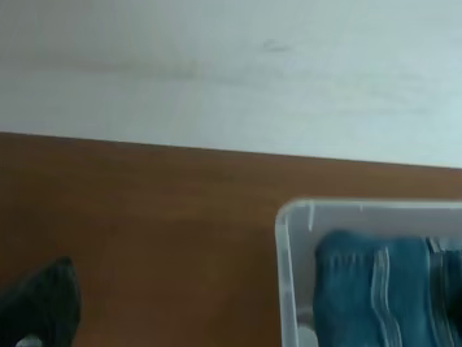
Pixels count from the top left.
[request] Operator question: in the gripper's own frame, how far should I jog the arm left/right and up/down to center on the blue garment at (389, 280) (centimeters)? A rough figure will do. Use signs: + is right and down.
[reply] [8, 18]
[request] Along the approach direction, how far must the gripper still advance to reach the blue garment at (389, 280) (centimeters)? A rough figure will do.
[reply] 18
